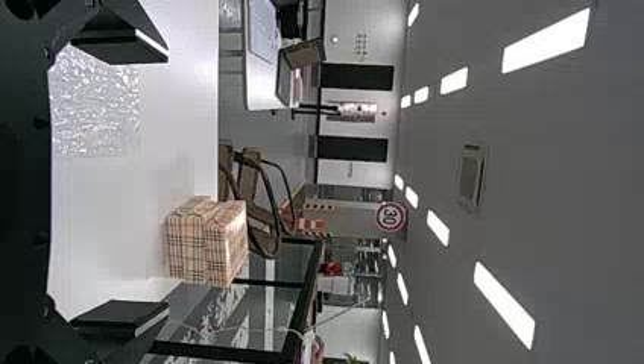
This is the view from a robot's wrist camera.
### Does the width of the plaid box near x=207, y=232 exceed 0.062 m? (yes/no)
Yes.

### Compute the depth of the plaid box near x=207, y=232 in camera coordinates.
468 mm.

